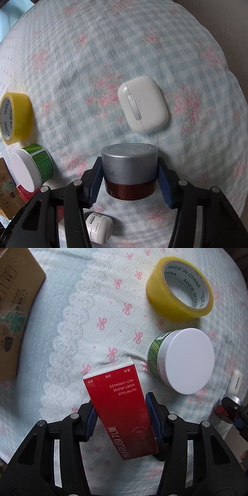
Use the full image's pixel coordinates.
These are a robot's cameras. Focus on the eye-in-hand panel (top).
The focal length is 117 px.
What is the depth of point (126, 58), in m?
0.119
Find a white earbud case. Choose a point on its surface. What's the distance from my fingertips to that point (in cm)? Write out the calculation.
Where the fingertips would meet: pixel (130, 162), depth ≈ 12.9 cm
White earbud case: pixel (143, 103), depth ≈ 11.0 cm
Ahead = object depth − fingertip depth = 11.0 − 12.9 = -1.9 cm
Right of the fingertips ≈ 1.2 cm
Down from the fingertips ≈ -6.2 cm
Straight-line distance = √(ahead² + right² + down²) = √((-1.9)² + 1.2² + (-6.2)²) = 6.6 cm
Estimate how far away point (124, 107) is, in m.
0.117
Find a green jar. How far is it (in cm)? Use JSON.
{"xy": [31, 168], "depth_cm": 11.1}
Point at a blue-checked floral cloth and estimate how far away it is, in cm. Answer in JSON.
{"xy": [90, 57], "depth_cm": 12.3}
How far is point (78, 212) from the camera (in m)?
0.046
